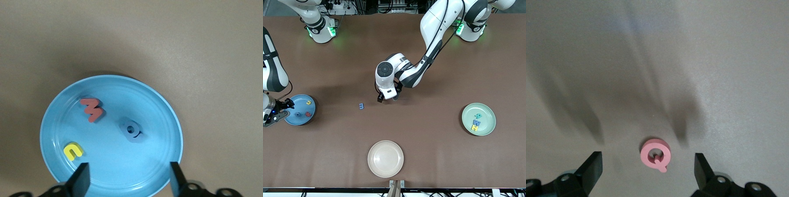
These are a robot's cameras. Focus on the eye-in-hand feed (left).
Along the approach axis only, how far from the fingertips to the yellow letter at (x=73, y=151)?
3.5 inches.
How far away is the sky blue plate at (x=153, y=109) from the hand's fingertips?
My estimate: 3.7 inches.
The red letter at (x=91, y=110): offset from the fingertips, in the hand frame?
2.2 inches left, 1.8 inches up and 3.0 inches forward in the hand's frame.
Quick one: depth of the blue-grey letter at (x=130, y=130)?
9.7 inches or so.
Tell me whether the hand should shift up or down, as the wrist camera sees it, to point at the blue-grey letter at (x=130, y=130).
Direction: up.
